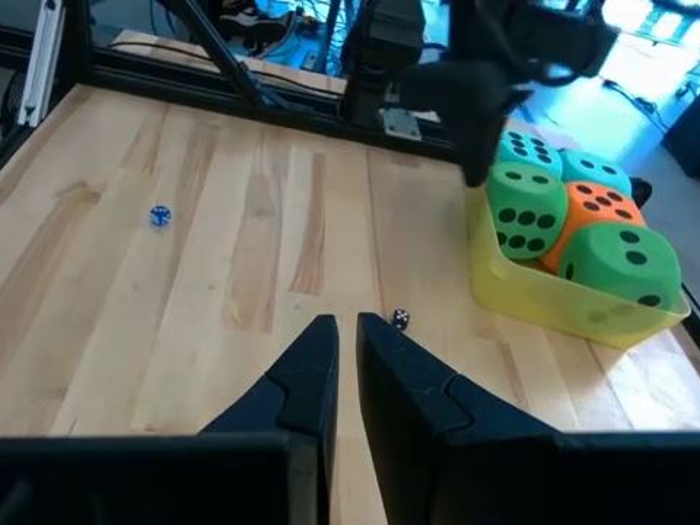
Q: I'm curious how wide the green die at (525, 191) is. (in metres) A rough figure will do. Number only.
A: 0.07
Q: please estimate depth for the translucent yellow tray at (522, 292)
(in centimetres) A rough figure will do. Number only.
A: 45
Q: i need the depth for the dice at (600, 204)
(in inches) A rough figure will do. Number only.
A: 19
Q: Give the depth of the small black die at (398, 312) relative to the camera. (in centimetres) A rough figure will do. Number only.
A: 43
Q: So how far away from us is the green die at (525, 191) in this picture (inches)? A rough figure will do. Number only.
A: 18
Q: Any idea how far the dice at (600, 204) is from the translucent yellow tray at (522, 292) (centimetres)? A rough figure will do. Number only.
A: 13
